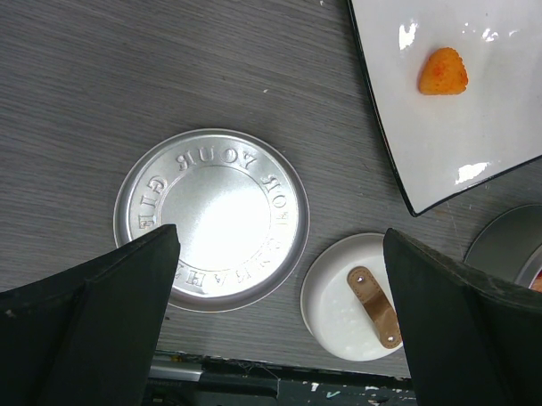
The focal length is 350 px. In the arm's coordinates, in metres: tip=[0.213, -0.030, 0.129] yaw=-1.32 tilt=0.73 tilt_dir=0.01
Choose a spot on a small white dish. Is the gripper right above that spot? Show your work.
Small white dish: pixel (335, 317)
Where the gripper would land: (248, 189)
Gap right in the picture ~ 0.065 m
Gap up in the picture ~ -0.099 m
Picture right, in the arm's axes = (cos(yaw), sin(yaw)) = (cos(-1.32), sin(-1.32)) = (0.248, -0.969)
Picture up, in the arm's axes = (-sin(yaw), cos(yaw)) = (0.969, 0.248)
Move = gap right * picture right + gap up * picture up = 0.065 * (0.248, -0.969) + (-0.099) * (0.969, 0.248) = (-0.080, -0.088) m
Target = tip + move = (0.213, -0.030) + (-0.080, -0.088) = (0.133, -0.118) m
Length of the move = sqrt((-0.080)**2 + (-0.088)**2) = 0.119 m
Lined up (within 0.02 m)? 0.119 >= 0.02, so no
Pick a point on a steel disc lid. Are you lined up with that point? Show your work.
Steel disc lid: pixel (233, 196)
Where the gripper would land: (248, 189)
Gap right in the picture ~ -0.011 m
Gap up in the picture ~ -0.006 m
Picture right, in the arm's axes = (cos(yaw), sin(yaw)) = (cos(-1.32), sin(-1.32)) = (0.248, -0.969)
Picture up, in the arm's axes = (-sin(yaw), cos(yaw)) = (0.969, 0.248)
Move = gap right * picture right + gap up * picture up = -0.011 * (0.248, -0.969) + (-0.006) * (0.969, 0.248) = (-0.009, 0.009) m
Target = tip + move = (0.213, -0.030) + (-0.009, 0.009) = (0.204, -0.021) m
Length of the move = sqrt((-0.009)**2 + 0.009**2) = 0.013 m
Lined up (within 0.02 m)? 0.013 < 0.02, so yes
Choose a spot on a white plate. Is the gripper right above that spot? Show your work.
White plate: pixel (505, 25)
Where the gripper would land: (248, 189)
Gap right in the picture ~ 0.196 m
Gap up in the picture ~ 0.126 m
Picture right, in the arm's axes = (cos(yaw), sin(yaw)) = (cos(-1.32), sin(-1.32)) = (0.248, -0.969)
Picture up, in the arm's axes = (-sin(yaw), cos(yaw)) = (0.969, 0.248)
Move = gap right * picture right + gap up * picture up = 0.196 * (0.248, -0.969) + 0.126 * (0.969, 0.248) = (0.171, -0.159) m
Target = tip + move = (0.213, -0.030) + (0.171, -0.159) = (0.384, -0.189) m
Length of the move = sqrt(0.171**2 + (-0.159)**2) = 0.233 m
Lined up (within 0.02 m)? 0.233 >= 0.02, so no
